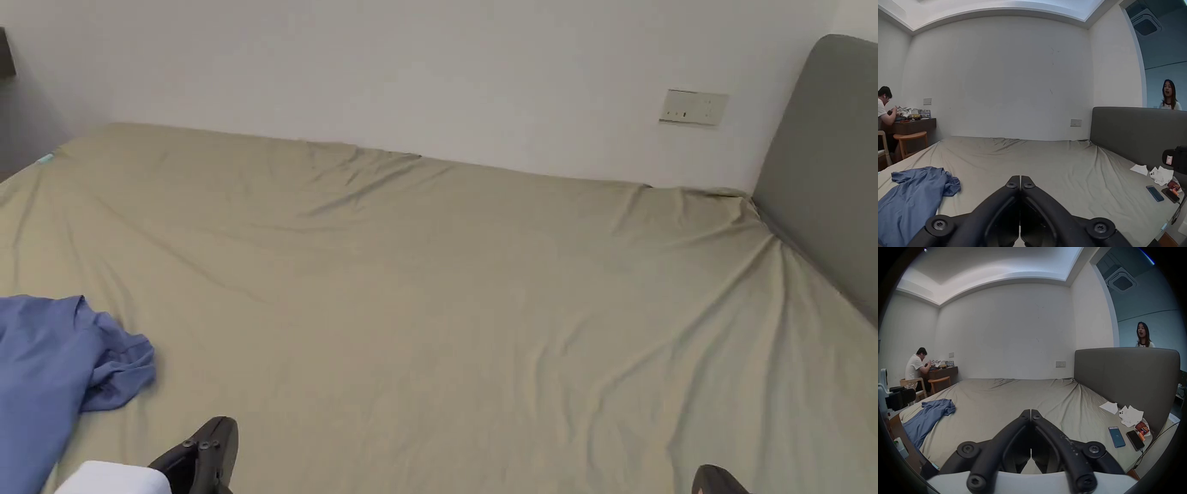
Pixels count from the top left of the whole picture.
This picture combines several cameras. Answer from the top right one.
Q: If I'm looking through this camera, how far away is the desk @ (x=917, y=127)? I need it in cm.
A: About 92.3 cm
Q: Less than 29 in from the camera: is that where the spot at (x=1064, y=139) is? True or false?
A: False
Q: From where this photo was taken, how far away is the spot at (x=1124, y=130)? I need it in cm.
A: About 97.1 cm
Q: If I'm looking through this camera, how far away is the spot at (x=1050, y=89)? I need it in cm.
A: About 148.6 cm
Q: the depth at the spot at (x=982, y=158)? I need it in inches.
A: About 33.2 in
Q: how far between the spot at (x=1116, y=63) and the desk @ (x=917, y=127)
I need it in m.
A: About 2.464 m
